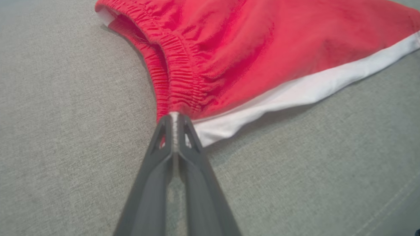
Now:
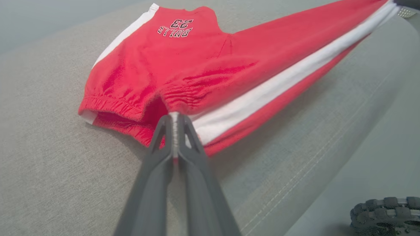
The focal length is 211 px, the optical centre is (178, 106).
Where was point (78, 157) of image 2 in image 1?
[119, 109]
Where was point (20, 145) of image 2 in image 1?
[43, 86]
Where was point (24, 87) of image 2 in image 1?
[55, 24]
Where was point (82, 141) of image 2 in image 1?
[126, 89]
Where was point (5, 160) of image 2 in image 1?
[22, 102]
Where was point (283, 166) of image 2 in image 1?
[408, 159]
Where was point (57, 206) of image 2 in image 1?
[86, 171]
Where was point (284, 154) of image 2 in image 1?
[408, 143]
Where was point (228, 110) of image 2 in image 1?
moved
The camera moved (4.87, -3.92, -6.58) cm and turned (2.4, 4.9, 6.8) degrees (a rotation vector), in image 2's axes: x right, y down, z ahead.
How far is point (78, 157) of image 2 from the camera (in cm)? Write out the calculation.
Match in image 1: (119, 109)
Lens distortion: small
Corrected for the turn = (119, 109) rotated by (-2.4, -4.9, -6.8) degrees = (100, 126)
Shift in y = 126 - 157 = -31 px
Pixels from centre = 126 - 106 = 20 px
Depth = (focal length * move down - pixels from centre * move ahead) / shift = (211 * (-3.92) - 20 * (-6.58)) / (-31) = (-827.12 - (-131.6)) / (-31) = -695.52 / (-31) = 22.4 cm
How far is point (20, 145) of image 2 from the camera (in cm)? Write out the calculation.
Match in image 1: (43, 86)
Lens distortion: too large to triangulate
Estimated depth ≈ 23.2 cm
